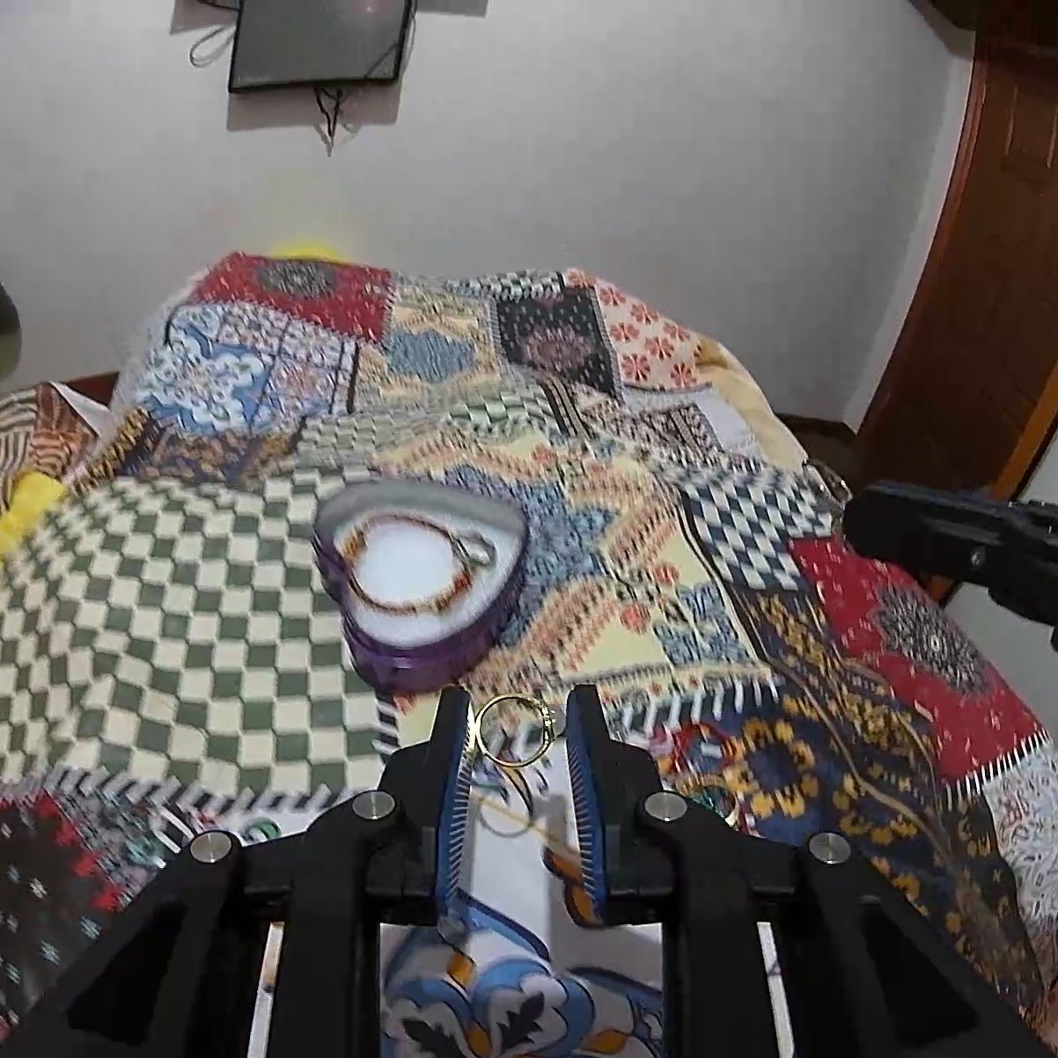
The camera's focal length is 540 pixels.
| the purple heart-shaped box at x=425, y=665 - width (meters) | 0.088 |
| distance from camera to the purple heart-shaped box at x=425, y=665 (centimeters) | 21.4 |
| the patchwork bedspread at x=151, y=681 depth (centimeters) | 18.7 |
